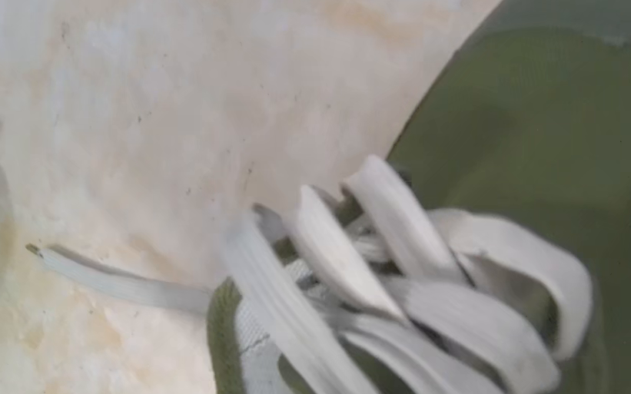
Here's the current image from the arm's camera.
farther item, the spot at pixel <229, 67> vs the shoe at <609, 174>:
spot at pixel <229, 67>
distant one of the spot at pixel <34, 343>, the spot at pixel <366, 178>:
spot at pixel <34, 343>
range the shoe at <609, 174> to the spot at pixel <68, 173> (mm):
311
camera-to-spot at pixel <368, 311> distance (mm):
95
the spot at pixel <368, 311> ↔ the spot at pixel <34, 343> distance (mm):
305
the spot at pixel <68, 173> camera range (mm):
336
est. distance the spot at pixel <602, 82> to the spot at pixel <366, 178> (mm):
62
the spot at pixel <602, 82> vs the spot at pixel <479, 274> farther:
spot at pixel <602, 82>
